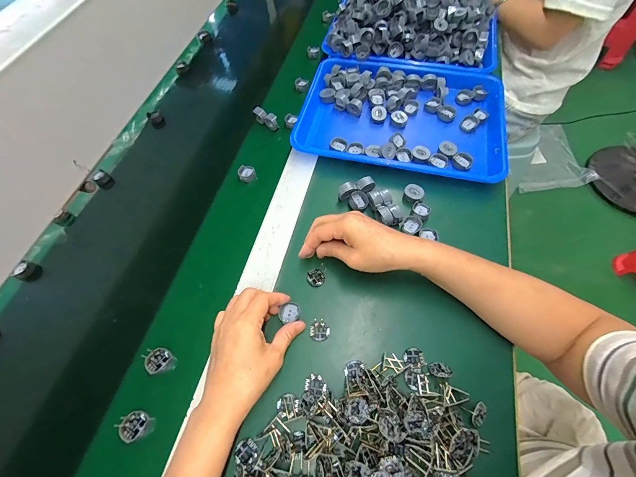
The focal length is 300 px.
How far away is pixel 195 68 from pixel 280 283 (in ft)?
3.664

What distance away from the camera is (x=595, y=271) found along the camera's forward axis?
1.162m

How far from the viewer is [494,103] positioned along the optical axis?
1.678ft

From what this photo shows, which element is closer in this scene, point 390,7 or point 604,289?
point 390,7

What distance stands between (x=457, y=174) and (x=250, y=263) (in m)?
0.324

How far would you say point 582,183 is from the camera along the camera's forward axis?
1241mm

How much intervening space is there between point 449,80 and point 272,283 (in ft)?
1.642

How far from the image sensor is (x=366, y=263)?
0.341 m

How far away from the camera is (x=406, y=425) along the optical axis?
0.298m

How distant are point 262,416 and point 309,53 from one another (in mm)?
667

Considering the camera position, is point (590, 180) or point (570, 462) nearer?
point (570, 462)

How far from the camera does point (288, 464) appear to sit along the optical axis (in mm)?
296

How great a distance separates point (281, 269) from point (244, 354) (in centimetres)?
13.4

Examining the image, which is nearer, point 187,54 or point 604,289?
point 187,54

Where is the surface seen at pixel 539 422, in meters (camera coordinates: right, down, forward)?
(0.304, 0.253, 0.410)

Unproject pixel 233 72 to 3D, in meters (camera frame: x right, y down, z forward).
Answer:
(-0.354, -0.699, 1.260)

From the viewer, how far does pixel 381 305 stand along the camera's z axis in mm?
378

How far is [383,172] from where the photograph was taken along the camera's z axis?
47.1cm

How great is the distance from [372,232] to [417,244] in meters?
0.052

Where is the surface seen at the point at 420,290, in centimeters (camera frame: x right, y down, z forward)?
(12.9, 6.5, 37.5)

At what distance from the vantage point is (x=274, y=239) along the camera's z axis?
0.428 metres

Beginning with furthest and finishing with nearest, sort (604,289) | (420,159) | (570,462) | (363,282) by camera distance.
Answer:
(604,289) > (420,159) > (363,282) > (570,462)

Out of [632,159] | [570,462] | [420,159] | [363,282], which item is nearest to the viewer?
[570,462]
